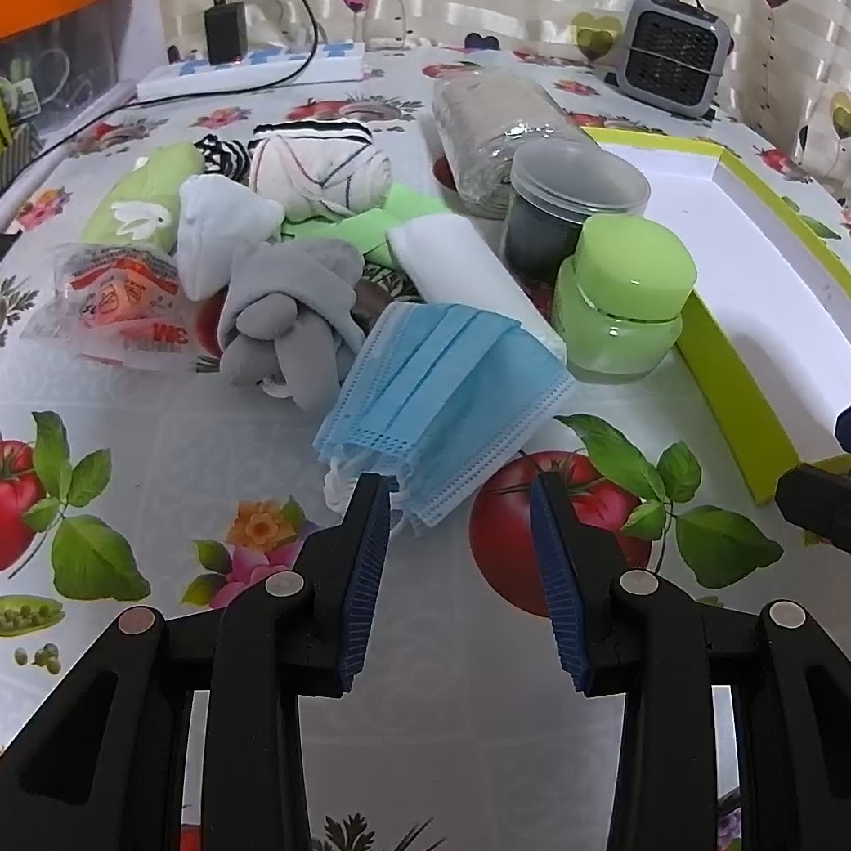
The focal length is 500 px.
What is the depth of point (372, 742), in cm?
11.9
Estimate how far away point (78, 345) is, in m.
0.171
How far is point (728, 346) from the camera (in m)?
0.195
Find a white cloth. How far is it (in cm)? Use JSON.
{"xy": [222, 213], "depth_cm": 21.0}
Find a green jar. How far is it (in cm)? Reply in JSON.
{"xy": [627, 279], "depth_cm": 17.7}
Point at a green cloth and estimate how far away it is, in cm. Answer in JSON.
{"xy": [141, 209], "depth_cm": 23.5}
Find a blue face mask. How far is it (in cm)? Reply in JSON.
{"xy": [445, 387], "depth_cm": 16.0}
